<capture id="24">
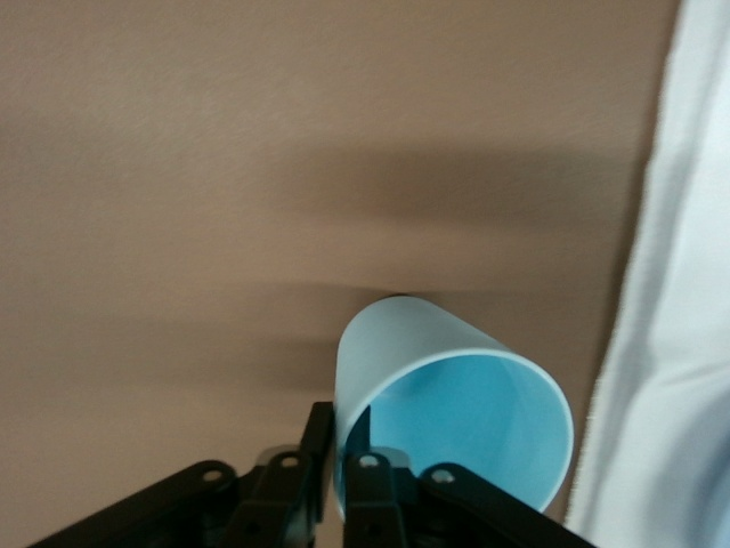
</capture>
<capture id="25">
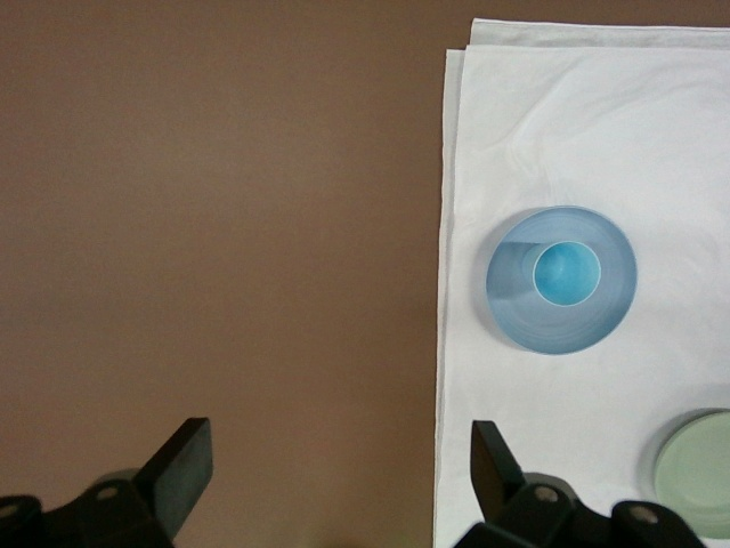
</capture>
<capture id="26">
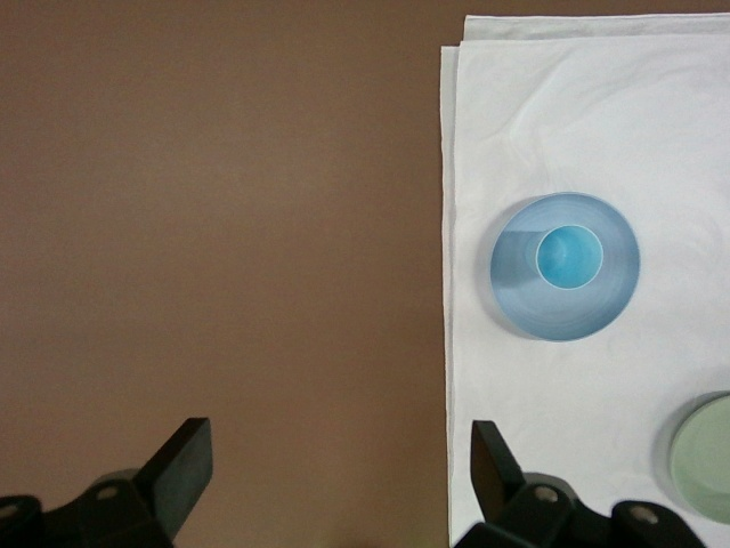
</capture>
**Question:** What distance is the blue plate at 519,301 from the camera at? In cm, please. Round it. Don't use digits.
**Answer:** Sixty centimetres

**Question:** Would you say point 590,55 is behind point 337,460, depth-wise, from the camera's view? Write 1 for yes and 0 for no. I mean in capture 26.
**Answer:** 0

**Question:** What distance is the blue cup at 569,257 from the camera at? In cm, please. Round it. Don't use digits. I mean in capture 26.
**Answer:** Fifty-eight centimetres

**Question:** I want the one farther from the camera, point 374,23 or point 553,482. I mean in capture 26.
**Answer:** Point 374,23

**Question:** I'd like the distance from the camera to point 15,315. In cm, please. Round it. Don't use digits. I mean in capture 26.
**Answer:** Sixty-four centimetres

